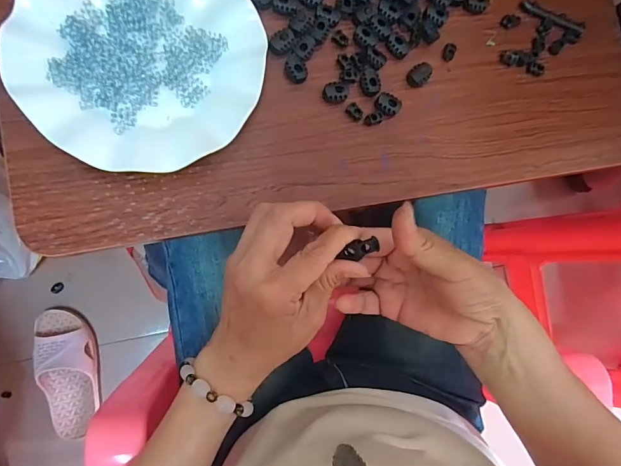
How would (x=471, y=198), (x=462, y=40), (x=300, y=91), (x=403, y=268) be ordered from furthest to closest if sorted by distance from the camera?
(x=471, y=198), (x=462, y=40), (x=300, y=91), (x=403, y=268)

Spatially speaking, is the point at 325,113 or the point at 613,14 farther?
the point at 613,14

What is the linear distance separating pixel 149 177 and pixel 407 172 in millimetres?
219

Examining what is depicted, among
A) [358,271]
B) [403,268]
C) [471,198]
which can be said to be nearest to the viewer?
[358,271]

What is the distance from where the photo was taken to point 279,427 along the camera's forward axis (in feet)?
1.035

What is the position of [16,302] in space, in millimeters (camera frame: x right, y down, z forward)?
(-556, 131, 691)

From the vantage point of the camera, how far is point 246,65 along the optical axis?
1.043 ft

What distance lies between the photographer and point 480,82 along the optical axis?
386 mm

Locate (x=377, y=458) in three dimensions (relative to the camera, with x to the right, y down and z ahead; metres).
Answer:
(0.040, 0.139, 0.236)

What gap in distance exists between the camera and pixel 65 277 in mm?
724

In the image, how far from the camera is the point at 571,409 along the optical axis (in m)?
0.285

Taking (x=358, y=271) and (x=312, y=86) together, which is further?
(x=312, y=86)

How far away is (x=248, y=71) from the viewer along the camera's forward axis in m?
0.316

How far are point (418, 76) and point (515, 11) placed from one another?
131 mm

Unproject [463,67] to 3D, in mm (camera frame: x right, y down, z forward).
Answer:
(140, -152, 383)

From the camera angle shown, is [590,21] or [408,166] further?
[590,21]

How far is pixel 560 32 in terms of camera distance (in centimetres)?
40.5

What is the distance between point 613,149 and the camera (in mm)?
404

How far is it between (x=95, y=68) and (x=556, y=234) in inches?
33.57

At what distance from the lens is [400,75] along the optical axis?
365 millimetres

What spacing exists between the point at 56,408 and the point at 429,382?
654 mm

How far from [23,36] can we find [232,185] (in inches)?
7.23

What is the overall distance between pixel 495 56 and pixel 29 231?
0.434 m
